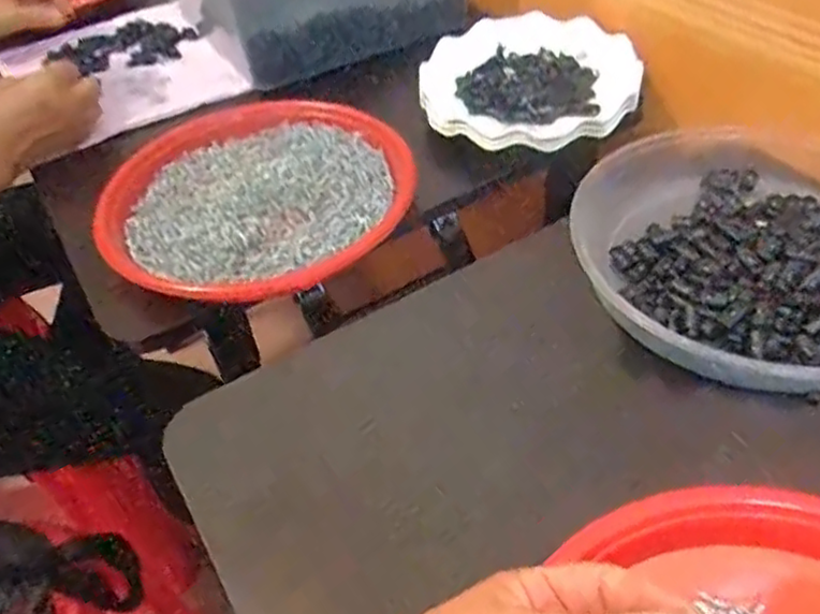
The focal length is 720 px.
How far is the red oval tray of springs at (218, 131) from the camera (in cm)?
57.2
